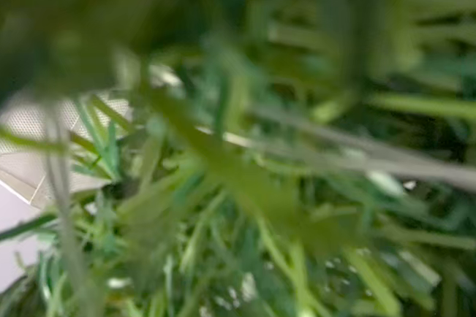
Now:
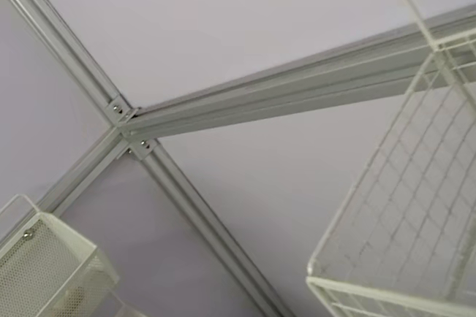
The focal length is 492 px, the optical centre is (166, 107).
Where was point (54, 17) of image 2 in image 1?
out of view
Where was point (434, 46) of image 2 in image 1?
out of view
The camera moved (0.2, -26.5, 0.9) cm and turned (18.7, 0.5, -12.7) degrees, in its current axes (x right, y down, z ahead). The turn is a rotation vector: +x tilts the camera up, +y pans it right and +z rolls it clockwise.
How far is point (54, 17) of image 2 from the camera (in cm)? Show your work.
Match in image 1: out of view, so can't triangulate
Depth ≈ 67.3 cm
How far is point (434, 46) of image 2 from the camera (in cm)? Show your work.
Match in image 1: out of view, so can't triangulate
Depth ≈ 27.0 cm
